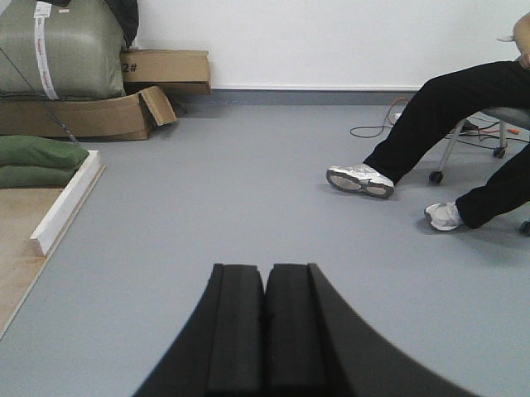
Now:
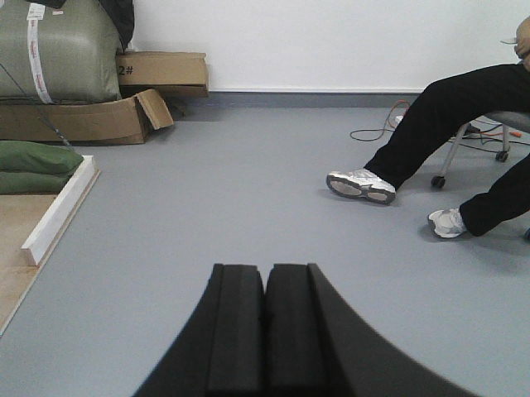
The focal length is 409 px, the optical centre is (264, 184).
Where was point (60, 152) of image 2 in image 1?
[66, 147]
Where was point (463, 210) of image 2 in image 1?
[459, 203]
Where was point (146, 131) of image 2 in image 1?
[149, 128]
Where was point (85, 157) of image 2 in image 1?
[91, 152]
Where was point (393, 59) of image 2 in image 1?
[393, 57]
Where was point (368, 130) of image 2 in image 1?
[368, 127]
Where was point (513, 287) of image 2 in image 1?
[507, 278]
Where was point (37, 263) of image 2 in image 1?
[45, 253]
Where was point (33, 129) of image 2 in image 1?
[39, 125]
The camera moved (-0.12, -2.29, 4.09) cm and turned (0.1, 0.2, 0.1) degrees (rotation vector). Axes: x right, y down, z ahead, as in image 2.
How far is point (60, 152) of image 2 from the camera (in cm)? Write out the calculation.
In image 1: (66, 147)
Lens distortion: small
With the camera's turn undone = (66, 147) rotated by (-0.1, -0.2, -0.1) degrees = (64, 148)
Parallax in x = 64 − 60 = 4 px, too small to triangulate
Depth by eye ≈ 176.5 cm
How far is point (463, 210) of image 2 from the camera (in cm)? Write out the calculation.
In image 1: (459, 203)
Lens distortion: small
With the camera's turn undone = (459, 203) rotated by (-0.1, -0.2, -0.1) degrees = (457, 203)
Parallax in y = 203 − 210 = -7 px, too small to triangulate
Depth by eye ≈ 156.4 cm
